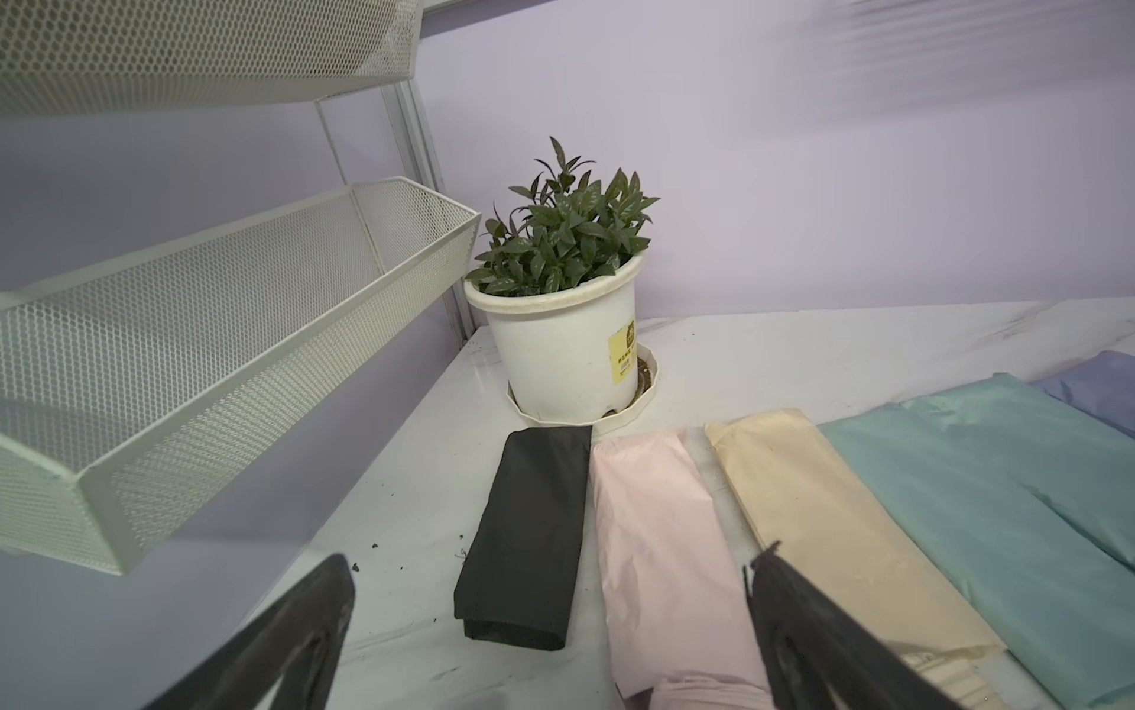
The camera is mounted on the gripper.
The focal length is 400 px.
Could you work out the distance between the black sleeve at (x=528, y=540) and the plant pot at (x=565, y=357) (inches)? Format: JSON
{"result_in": 5.2}
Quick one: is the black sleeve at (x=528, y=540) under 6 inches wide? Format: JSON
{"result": true}
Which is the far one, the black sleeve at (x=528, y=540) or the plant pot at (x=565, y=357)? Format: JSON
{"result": "plant pot"}
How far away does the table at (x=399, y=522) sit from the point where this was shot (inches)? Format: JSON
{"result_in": 13.3}
